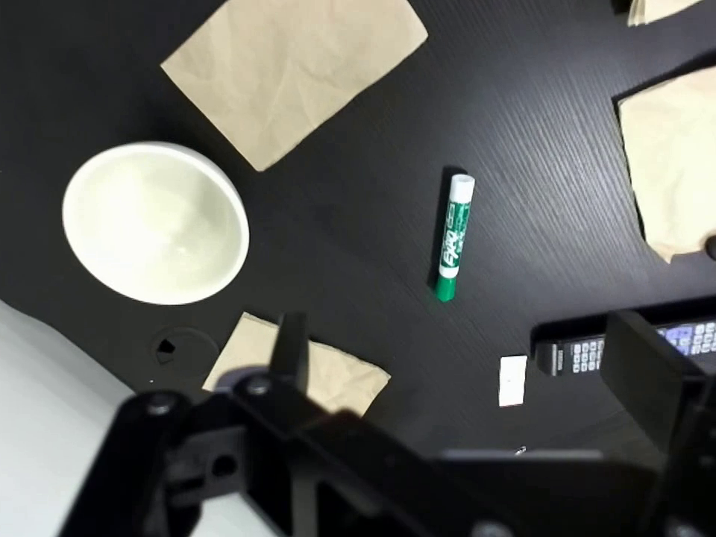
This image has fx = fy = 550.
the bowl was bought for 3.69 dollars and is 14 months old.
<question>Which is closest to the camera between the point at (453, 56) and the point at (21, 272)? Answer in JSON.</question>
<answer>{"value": "point at (453, 56)"}</answer>
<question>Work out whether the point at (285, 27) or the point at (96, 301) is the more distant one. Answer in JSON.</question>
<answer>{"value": "point at (96, 301)"}</answer>
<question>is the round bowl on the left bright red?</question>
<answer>no, it's white.</answer>
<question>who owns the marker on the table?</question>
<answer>i can't tell who owns it from the photo.</answer>
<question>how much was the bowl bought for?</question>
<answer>3.69 dollars</answer>
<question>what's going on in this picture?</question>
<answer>a gripper is over a dark tabletop with a white bowl, a green and white marker, some brown paper pieces, a small white slip and a dark device with buttons.</answer>
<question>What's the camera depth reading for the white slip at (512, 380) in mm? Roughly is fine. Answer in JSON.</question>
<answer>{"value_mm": 584}</answer>
